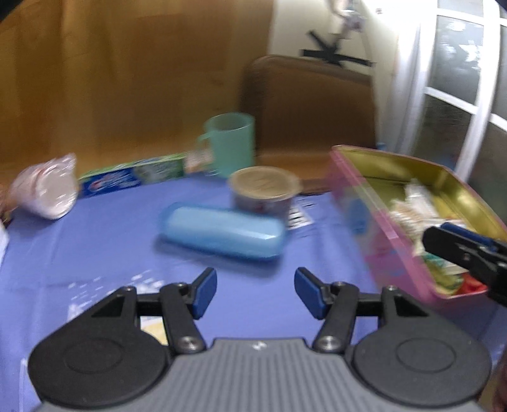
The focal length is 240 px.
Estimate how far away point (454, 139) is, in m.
0.455
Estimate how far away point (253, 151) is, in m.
0.491
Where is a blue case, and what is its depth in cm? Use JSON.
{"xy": [229, 232], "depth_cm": 25.2}
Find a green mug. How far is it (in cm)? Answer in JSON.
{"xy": [229, 133], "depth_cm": 36.9}
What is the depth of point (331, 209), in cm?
35.0
